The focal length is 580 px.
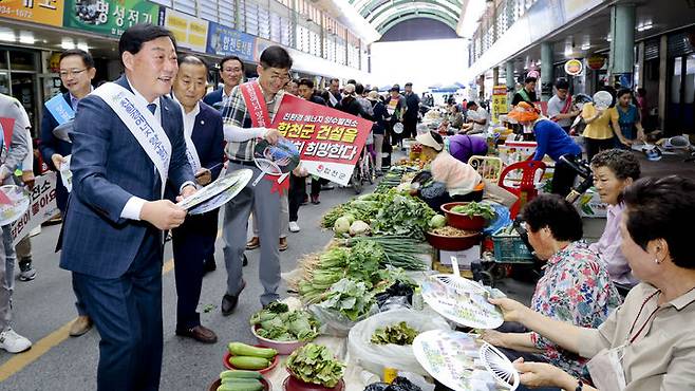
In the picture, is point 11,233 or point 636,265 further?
point 11,233

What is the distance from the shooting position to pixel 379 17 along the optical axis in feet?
189

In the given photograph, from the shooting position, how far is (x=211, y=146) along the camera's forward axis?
418 centimetres

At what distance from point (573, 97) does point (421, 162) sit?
13.3 ft

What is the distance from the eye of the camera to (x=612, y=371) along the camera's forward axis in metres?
2.13

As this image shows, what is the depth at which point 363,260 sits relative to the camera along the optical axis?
430 centimetres

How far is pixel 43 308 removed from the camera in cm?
492

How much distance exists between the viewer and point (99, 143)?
2512 millimetres

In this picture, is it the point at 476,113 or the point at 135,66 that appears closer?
the point at 135,66

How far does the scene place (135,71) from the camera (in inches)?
105

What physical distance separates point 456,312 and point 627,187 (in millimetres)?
852

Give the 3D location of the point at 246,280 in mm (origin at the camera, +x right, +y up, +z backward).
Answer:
(-967, -815, -5582)

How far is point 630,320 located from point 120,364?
7.08ft

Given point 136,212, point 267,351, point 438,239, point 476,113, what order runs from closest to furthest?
point 136,212
point 267,351
point 438,239
point 476,113

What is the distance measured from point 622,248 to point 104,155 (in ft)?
6.96

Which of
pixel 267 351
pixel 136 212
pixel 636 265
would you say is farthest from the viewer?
pixel 267 351

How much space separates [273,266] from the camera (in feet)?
14.9

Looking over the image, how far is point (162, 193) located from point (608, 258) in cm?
307

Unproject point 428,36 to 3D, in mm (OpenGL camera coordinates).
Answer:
(8746, 17207, -63031)

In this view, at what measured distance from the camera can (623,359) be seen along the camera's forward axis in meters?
2.10

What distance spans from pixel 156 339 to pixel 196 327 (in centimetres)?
129

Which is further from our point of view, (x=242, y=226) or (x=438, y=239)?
(x=438, y=239)

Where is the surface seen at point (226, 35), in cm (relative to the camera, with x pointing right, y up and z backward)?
(-369, 488, -1775)
